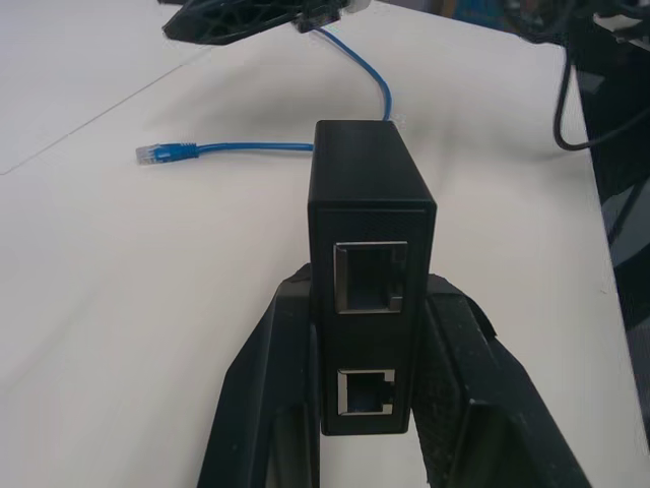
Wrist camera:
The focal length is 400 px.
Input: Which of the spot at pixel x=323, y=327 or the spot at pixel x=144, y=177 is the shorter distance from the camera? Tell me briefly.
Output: That's the spot at pixel x=323, y=327.
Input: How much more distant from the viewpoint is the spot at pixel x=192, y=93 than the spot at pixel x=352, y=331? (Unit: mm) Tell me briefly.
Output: It's 241 mm deeper.
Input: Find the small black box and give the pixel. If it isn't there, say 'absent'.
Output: x=371, y=255
